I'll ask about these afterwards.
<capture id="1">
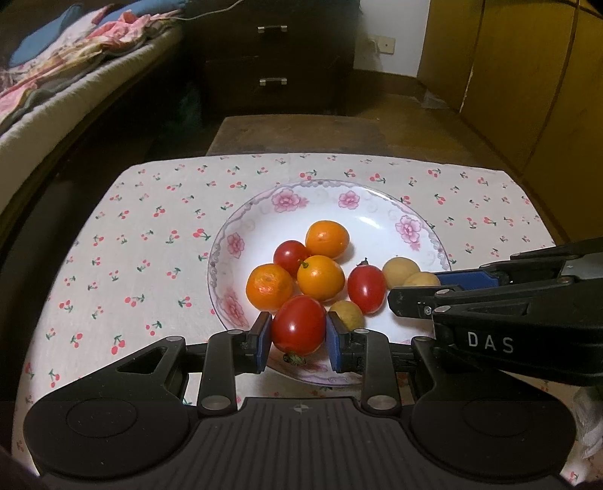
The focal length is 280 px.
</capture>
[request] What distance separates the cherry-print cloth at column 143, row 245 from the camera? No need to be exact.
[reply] Approximately 25 centimetres
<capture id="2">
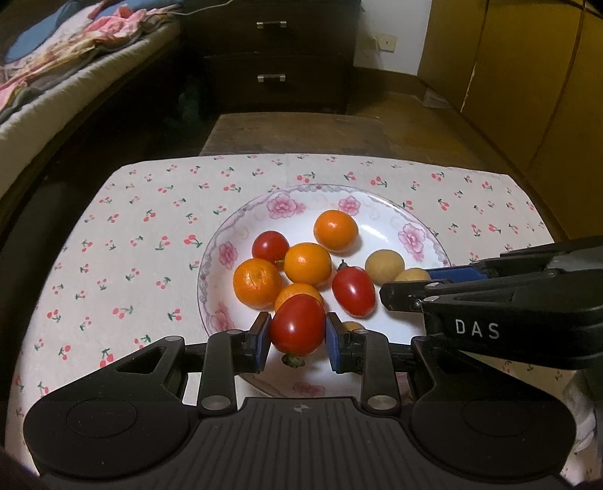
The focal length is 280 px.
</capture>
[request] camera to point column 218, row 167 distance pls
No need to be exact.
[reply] Approximately 31 centimetres
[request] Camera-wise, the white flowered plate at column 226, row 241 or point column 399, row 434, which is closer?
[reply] Point column 399, row 434
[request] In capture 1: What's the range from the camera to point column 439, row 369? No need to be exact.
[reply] Approximately 7 centimetres
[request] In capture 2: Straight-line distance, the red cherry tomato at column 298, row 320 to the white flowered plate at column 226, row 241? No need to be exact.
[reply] Approximately 10 centimetres
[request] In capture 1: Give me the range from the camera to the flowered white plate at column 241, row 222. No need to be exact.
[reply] Approximately 23 centimetres
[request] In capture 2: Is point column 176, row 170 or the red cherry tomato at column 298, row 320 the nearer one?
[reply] The red cherry tomato at column 298, row 320
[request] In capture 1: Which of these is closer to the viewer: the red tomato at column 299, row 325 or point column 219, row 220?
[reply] The red tomato at column 299, row 325
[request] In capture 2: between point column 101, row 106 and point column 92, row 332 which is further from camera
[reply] Point column 101, row 106
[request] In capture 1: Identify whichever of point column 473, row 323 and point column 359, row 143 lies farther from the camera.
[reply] Point column 359, row 143
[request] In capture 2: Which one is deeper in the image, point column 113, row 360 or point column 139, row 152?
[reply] Point column 139, row 152
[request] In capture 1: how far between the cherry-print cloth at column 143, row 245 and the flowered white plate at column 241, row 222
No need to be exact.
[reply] Approximately 11 centimetres
